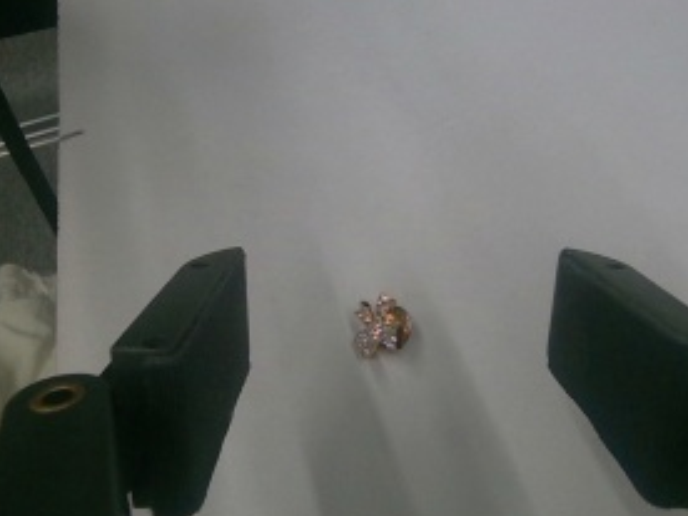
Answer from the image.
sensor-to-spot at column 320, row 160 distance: 172 millimeters.
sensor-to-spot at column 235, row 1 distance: 218 millimeters.
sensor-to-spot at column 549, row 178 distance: 162 millimeters.
